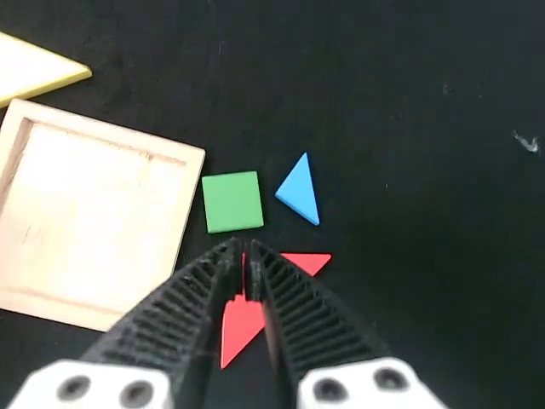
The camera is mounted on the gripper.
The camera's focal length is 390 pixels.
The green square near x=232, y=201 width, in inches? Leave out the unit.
1.4

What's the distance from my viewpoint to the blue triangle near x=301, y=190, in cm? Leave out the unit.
25.0

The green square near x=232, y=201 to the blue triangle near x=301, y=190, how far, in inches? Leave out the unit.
1.8

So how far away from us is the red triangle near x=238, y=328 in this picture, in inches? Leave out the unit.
9.3

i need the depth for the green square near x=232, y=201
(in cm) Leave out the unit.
24.3

